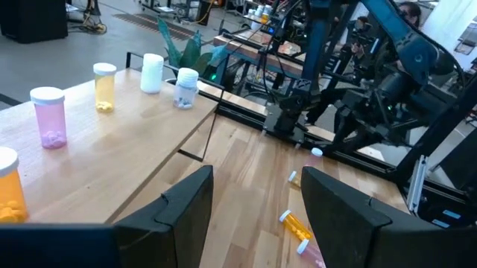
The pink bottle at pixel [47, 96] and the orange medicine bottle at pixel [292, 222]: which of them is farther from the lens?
The orange medicine bottle
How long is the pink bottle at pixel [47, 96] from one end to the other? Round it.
6 centimetres
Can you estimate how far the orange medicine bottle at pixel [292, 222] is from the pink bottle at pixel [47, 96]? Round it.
41 centimetres
